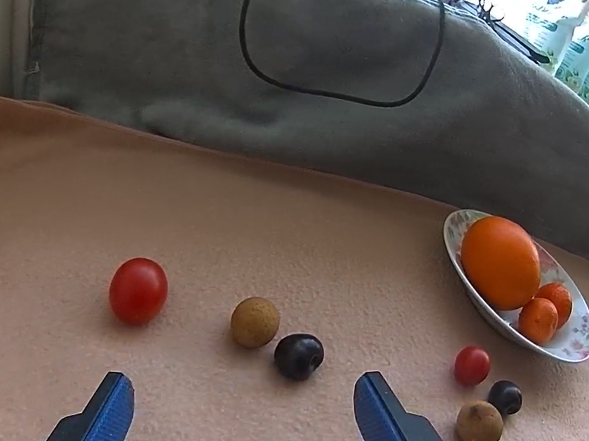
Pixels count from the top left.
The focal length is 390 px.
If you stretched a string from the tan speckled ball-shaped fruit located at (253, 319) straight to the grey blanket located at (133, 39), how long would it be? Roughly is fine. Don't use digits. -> two hundred forty-five millimetres
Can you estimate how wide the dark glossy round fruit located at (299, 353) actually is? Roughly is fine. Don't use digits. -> twenty-three millimetres
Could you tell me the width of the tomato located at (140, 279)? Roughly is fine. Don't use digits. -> twenty-eight millimetres
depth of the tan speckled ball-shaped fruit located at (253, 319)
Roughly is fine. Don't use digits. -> one hundred ninety-four millimetres
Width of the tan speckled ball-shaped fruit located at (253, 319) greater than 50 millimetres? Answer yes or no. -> no
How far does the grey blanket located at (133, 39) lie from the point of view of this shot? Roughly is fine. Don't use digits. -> two hundred sixty-six millimetres
